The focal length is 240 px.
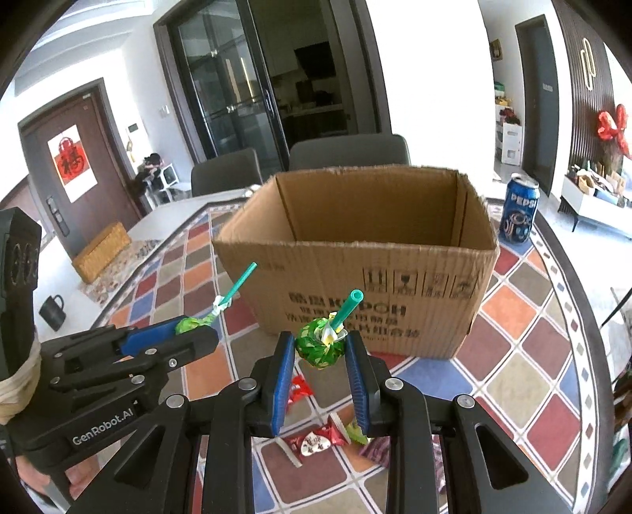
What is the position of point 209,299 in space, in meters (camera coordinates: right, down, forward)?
(-0.186, 0.045, 0.381)

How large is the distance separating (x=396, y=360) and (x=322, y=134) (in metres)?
3.472

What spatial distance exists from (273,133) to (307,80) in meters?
2.160

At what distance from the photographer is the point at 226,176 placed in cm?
89.0

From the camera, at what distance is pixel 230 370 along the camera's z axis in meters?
0.273

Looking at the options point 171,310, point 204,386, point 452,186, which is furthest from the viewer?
point 171,310

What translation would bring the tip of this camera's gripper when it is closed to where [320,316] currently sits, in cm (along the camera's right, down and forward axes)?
(0.0, 0.5, 9.9)

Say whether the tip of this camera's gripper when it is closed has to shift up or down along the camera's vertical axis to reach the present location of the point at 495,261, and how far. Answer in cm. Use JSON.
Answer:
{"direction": "up", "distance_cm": 4.3}

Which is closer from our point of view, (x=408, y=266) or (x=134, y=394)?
(x=134, y=394)

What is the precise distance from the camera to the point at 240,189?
782mm

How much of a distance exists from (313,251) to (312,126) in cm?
350.9

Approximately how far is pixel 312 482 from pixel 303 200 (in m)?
0.324

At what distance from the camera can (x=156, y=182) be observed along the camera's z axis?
1.730 metres

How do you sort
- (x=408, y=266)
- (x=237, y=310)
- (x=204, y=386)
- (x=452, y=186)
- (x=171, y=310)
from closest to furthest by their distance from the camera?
(x=408, y=266)
(x=452, y=186)
(x=204, y=386)
(x=237, y=310)
(x=171, y=310)

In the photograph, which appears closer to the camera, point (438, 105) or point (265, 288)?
point (265, 288)

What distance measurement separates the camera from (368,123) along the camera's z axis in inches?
51.64

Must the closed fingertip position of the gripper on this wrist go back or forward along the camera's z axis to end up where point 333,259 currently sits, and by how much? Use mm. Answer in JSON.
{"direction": "forward", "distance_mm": 39}

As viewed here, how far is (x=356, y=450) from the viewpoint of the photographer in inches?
7.06

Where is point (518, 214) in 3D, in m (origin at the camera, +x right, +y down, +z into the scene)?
(0.323, -0.093, 0.290)

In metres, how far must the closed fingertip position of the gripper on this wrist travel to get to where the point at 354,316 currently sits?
0.086

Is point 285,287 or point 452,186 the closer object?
point 285,287

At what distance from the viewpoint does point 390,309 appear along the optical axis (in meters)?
0.188

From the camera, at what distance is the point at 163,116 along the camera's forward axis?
1.431 meters

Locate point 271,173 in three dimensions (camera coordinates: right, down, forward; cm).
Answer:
(-36.9, -75.5, 173.3)

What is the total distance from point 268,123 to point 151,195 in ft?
4.403

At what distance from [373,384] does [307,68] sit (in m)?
3.791

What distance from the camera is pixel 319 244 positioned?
164 mm
